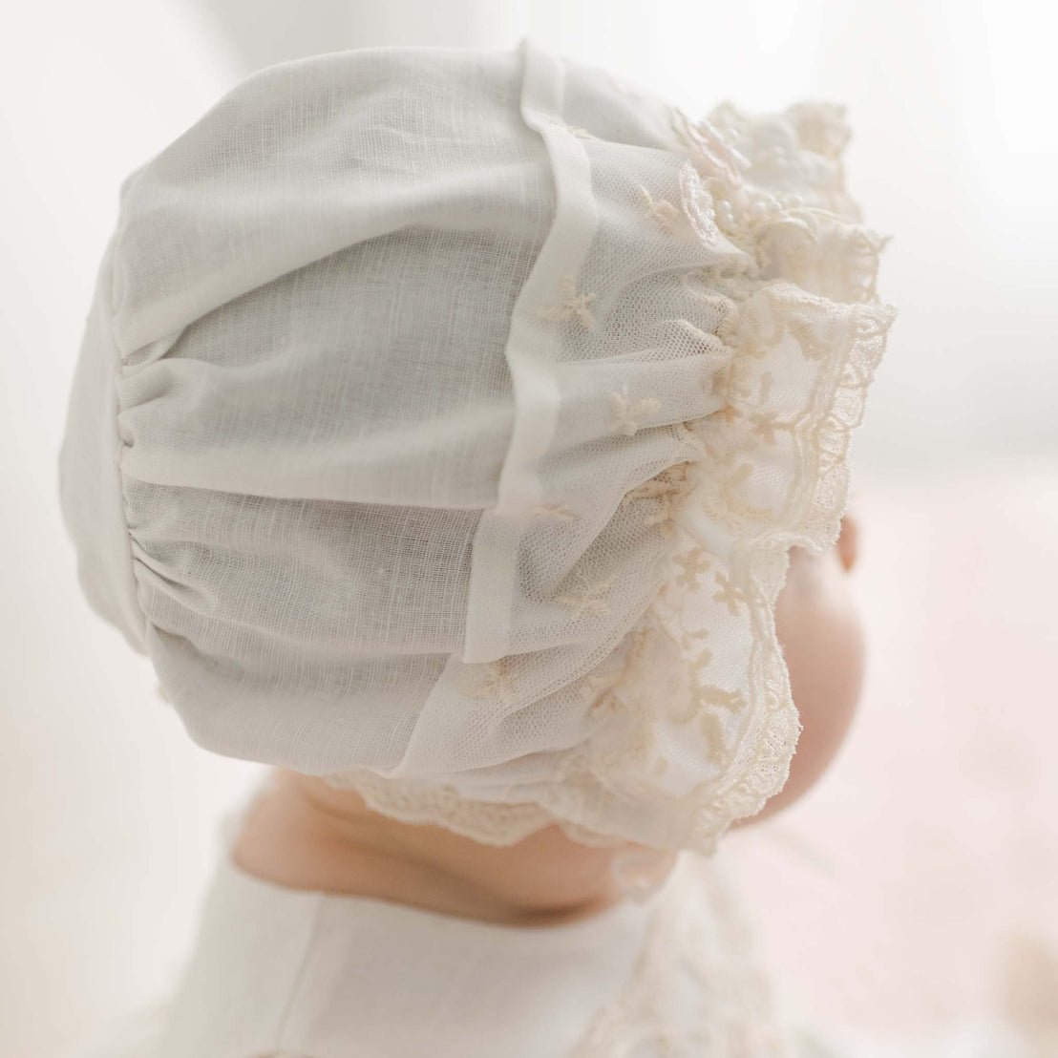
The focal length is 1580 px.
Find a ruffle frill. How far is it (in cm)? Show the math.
Position in the image: (721, 503)
Edge pixels: (615, 842), (836, 107)
Apparent size = √((836 − 615)² + (842 − 107)²) = 768 px
Physical size ≈ 15.5 cm
Distance = focal length × physical size / apparent size = 1580 × 15.5 / 768 = 31.9 cm
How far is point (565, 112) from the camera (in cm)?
32.1
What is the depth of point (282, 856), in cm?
39.8
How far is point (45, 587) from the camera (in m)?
0.46
